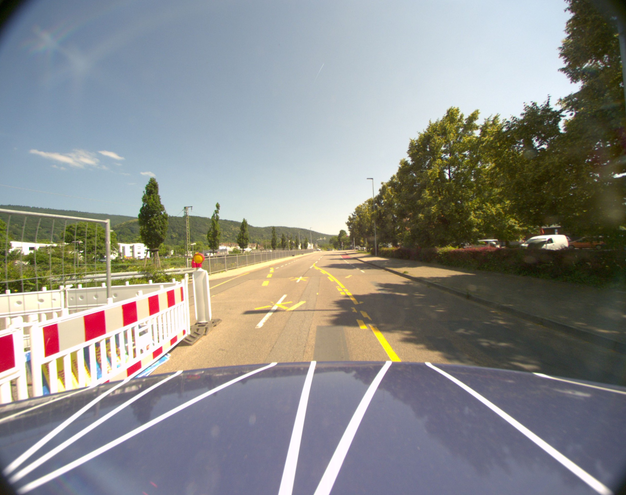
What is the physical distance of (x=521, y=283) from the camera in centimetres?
744

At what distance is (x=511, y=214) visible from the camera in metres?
7.59

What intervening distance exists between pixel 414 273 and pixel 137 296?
37.9 feet

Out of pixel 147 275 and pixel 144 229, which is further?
pixel 144 229

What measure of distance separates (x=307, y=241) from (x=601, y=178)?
234 ft

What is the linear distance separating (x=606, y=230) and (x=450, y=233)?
281 inches

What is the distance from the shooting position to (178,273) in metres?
12.0

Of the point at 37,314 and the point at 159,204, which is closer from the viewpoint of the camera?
the point at 37,314

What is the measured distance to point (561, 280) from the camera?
6528mm

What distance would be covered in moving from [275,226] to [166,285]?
3092 centimetres

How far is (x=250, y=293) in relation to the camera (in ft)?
28.8

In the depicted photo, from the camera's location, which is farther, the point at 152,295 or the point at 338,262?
the point at 338,262

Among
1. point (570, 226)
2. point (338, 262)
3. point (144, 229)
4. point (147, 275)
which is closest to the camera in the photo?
point (570, 226)

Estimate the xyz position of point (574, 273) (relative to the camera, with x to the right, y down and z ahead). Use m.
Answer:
(7.33, 0.72, 6.19)

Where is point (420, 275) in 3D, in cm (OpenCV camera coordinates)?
(536, 141, 1110)

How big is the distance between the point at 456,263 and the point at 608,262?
245 inches

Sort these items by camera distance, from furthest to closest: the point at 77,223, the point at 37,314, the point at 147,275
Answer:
the point at 77,223, the point at 147,275, the point at 37,314

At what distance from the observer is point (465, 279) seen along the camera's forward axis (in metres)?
9.05

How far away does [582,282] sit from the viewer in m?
6.00

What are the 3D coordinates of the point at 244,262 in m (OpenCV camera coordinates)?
(-6.73, 1.44, 21.77)

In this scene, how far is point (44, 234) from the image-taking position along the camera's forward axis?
84.3 inches

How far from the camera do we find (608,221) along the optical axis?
610 centimetres

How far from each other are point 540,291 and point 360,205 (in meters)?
41.2
